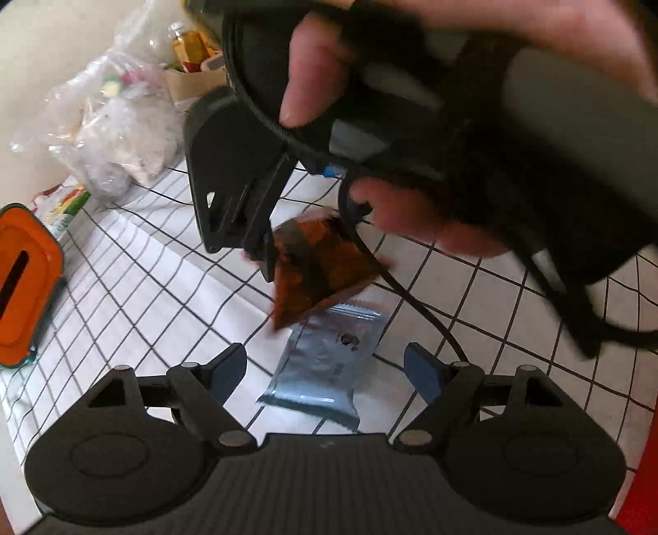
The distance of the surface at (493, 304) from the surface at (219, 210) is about 18.3 centimetres.
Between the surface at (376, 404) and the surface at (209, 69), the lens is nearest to the surface at (376, 404).
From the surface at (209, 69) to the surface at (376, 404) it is 68.2 centimetres.
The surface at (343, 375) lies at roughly 16.2 centimetres from the camera.
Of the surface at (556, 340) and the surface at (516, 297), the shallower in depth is the surface at (556, 340).
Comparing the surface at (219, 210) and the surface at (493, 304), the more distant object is the surface at (493, 304).
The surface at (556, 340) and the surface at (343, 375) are 14.6 centimetres apart.
